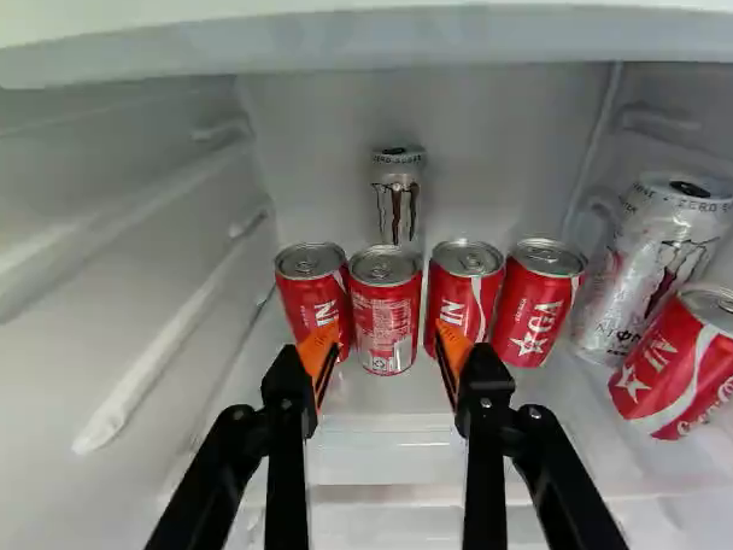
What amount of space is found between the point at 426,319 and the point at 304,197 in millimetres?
215

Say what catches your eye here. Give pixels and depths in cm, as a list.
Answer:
- slim silver cylindrical can (397,198): 28.4 cm
- large silver cylindrical can (662,270): 18.0 cm

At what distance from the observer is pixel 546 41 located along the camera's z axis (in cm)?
7.1

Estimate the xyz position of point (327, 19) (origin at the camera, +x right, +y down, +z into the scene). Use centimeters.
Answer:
(-0.8, -5.4, 6.3)

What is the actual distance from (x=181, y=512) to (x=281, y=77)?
1.127ft

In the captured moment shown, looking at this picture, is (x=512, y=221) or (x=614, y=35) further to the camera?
(x=512, y=221)

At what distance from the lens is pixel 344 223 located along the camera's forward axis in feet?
1.216

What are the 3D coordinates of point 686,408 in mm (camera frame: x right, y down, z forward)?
(207, 86, 166)

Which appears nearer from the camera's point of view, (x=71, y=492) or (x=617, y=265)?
(x=71, y=492)

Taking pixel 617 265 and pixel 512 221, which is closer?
pixel 617 265

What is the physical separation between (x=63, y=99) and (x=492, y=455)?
9.54 inches

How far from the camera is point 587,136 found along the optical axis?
0.293m

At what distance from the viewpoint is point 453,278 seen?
8.18 inches

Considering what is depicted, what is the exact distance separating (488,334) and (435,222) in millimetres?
161

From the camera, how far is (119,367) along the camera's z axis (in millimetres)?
169

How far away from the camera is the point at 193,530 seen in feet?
0.271

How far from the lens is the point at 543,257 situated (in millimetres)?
212

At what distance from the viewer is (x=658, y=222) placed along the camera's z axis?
17.3cm
